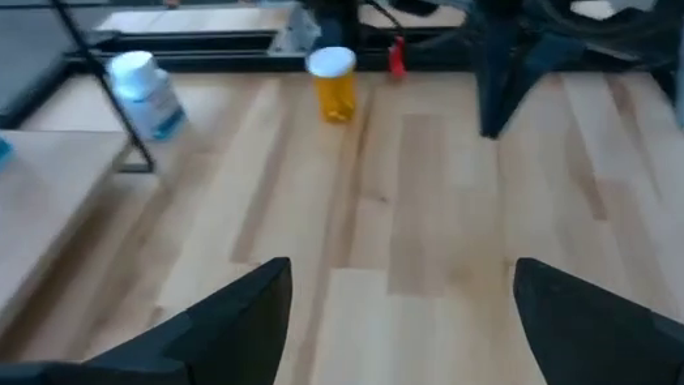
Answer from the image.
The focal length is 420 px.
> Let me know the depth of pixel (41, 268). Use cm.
31.7 centimetres.
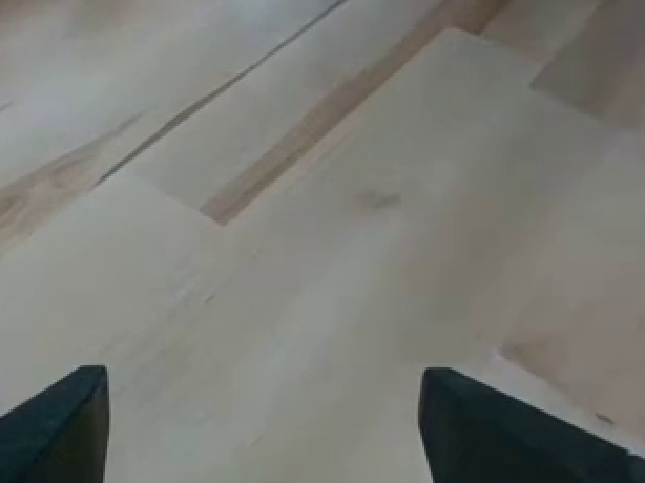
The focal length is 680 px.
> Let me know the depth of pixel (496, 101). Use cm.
27.8 centimetres.
